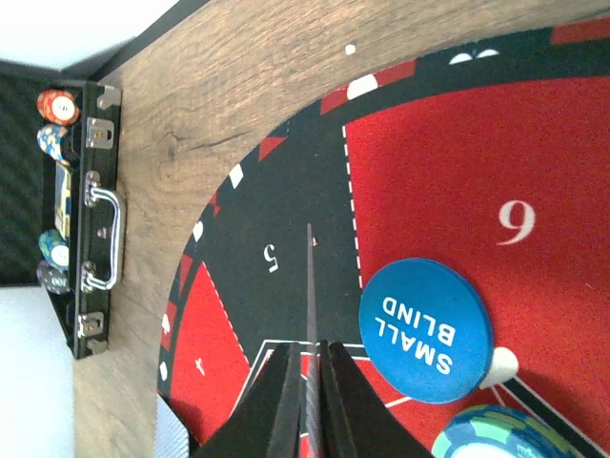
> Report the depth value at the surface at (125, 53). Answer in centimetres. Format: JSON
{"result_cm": 38.1}
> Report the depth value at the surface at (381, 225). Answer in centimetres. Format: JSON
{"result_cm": 14.0}
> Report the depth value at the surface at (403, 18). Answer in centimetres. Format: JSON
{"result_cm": 13.2}
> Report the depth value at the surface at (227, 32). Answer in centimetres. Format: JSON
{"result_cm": 22.0}
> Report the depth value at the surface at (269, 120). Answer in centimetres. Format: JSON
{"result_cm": 19.2}
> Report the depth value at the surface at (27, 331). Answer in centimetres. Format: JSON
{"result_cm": 59.4}
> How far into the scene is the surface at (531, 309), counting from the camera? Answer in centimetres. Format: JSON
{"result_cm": 10.3}
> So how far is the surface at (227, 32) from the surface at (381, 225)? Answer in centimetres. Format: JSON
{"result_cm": 16.0}
